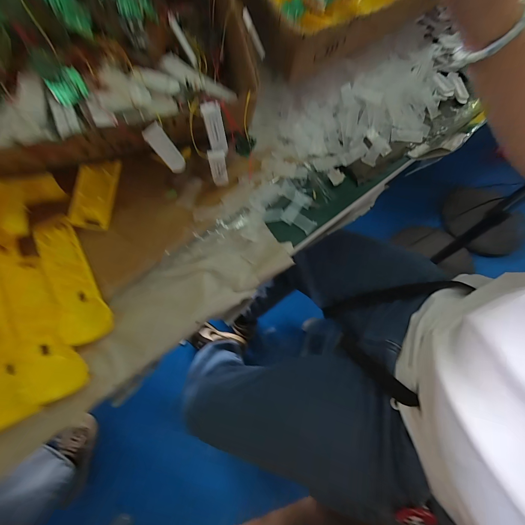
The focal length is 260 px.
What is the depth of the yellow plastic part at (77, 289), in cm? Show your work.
Endpoints: (42, 223), (94, 341)
Real size ≈ 15.5 cm
Apparent size = √((94 − 42)² + (341 − 223)²) = 129 px
Depth = focal length × real size ÷ apparent size = 260 × 15.5 ÷ 129 = 31.2 cm
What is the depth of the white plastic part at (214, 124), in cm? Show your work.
Endpoints: (208, 101), (218, 150)
Real size ≈ 5.7 cm
Apparent size = √((218 − 208)² + (150 − 101)²) = 50 px
Depth = focal length × real size ÷ apparent size = 260 × 5.7 ÷ 50 = 29.6 cm
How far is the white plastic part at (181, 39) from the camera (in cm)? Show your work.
Endpoints: (167, 13), (197, 67)
Real size ≈ 7.3 cm
Apparent size = √((197 − 167)² + (67 − 13)²) = 62 px
Depth = focal length × real size ÷ apparent size = 260 × 7.3 ÷ 62 = 30.6 cm
